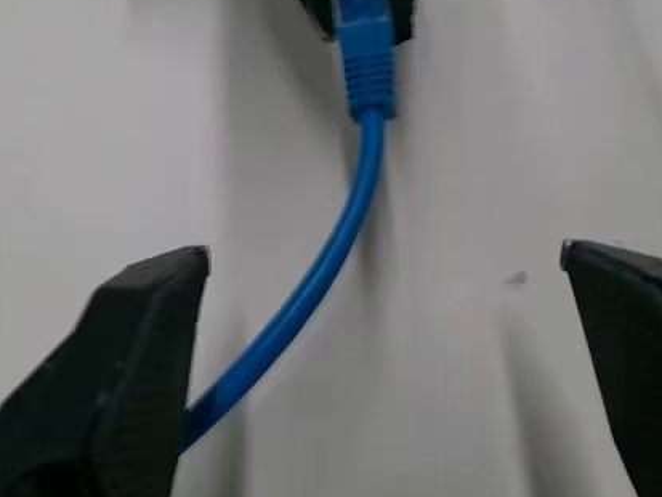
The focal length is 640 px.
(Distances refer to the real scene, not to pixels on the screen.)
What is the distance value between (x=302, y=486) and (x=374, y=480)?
0.60 inches

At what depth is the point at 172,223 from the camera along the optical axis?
152 mm

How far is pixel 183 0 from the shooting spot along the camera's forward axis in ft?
0.587

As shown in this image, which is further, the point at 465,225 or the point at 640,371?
the point at 465,225

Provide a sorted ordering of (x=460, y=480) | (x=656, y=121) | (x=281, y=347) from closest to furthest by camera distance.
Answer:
(x=281, y=347), (x=460, y=480), (x=656, y=121)

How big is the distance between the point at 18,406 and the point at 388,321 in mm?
97

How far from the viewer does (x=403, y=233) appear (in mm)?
159

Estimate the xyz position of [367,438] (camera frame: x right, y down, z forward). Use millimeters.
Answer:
(8, 41, 139)

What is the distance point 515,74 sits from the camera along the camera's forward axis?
183 mm

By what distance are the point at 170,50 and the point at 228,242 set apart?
0.061 metres

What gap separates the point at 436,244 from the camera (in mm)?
159

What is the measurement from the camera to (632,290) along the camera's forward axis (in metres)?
0.082

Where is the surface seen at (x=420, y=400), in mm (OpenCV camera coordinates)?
(20, 34, 144)

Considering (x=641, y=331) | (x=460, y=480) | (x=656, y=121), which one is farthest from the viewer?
(x=656, y=121)

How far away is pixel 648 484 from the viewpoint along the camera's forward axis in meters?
0.080

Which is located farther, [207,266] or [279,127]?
[279,127]

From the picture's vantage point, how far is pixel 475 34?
0.609ft

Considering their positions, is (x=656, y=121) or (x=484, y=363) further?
(x=656, y=121)

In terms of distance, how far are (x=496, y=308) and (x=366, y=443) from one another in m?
0.045

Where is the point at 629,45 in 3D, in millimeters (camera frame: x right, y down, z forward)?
(94, -64, 195)

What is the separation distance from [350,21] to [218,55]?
0.179 ft

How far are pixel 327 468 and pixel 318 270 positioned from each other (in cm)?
5.0

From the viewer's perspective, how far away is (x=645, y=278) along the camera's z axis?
80mm
